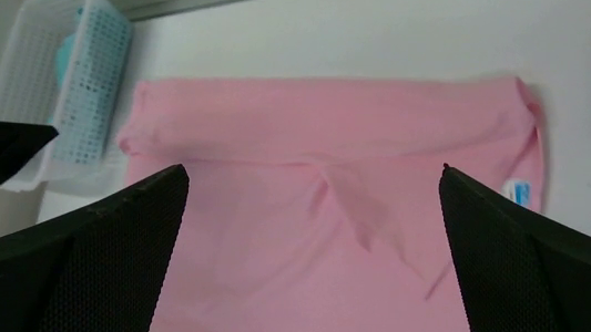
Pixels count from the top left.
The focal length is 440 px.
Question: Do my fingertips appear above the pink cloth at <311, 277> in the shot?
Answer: yes

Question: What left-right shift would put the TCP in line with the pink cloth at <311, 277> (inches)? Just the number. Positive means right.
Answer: -0.6

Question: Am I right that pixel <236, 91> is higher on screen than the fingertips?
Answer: yes

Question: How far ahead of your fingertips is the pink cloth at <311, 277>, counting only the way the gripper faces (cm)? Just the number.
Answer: 8.9

